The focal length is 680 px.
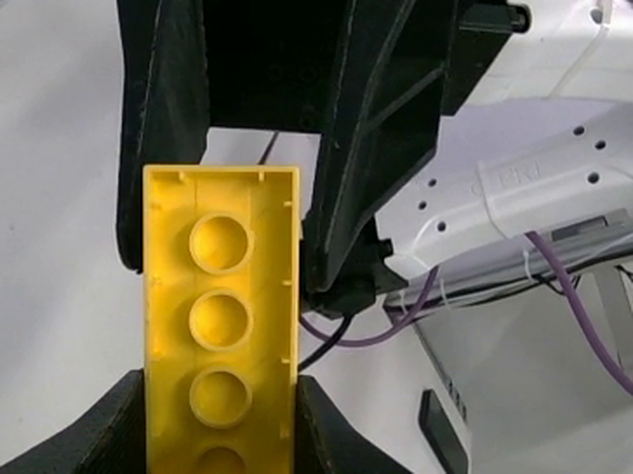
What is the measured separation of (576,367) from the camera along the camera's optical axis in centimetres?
111.6

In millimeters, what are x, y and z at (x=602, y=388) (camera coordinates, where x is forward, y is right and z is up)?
(1137, 465, -249)

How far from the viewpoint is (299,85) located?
0.663ft

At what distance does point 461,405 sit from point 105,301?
2.715 ft

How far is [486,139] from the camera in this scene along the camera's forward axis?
0.799 meters

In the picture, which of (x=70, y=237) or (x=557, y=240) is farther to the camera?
(x=557, y=240)

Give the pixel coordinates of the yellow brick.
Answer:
(219, 459)

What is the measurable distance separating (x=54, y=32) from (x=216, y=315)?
1.401ft

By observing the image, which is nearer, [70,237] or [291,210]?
[291,210]

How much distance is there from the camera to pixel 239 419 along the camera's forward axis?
13.4cm

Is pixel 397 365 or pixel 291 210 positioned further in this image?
pixel 397 365

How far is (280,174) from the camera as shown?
136mm

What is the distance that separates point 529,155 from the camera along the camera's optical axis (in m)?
0.478

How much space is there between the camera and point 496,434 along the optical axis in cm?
120.9

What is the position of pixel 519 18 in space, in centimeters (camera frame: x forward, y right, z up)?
(31.5, 8.7, 9.4)

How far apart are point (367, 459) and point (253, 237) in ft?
0.176

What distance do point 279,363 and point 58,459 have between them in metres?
0.055

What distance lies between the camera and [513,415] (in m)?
1.182
